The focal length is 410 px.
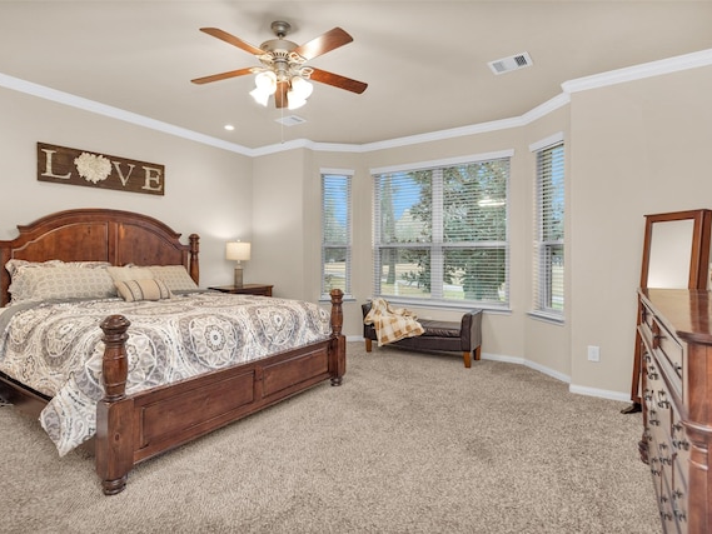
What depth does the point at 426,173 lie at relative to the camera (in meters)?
5.24

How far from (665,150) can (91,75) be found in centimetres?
474

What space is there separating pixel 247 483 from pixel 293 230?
3.70m

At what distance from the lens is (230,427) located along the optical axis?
9.34 feet

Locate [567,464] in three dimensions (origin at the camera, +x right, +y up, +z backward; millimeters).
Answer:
(1217, -1139, -2352)

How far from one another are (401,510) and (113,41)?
3.53m

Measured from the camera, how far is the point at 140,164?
448cm

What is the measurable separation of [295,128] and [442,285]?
2.66 metres

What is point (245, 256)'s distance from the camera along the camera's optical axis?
5207mm

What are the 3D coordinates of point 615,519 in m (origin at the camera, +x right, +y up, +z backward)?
(1.18, -1.16, -1.87)

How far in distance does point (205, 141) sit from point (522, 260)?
13.6 feet

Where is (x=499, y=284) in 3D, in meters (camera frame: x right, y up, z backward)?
(1.70, -0.21, -4.83)

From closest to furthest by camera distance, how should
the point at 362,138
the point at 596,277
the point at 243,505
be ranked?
the point at 243,505
the point at 596,277
the point at 362,138

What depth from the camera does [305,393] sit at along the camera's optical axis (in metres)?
3.54

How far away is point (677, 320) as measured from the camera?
124cm

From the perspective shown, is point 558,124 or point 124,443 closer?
point 124,443

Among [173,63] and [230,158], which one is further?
[230,158]

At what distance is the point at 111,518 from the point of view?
72.6 inches

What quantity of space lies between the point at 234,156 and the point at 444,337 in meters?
3.67

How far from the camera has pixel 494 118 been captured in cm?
454

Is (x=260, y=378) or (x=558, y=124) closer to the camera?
(x=260, y=378)

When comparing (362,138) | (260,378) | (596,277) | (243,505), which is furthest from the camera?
(362,138)

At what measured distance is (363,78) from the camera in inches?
137
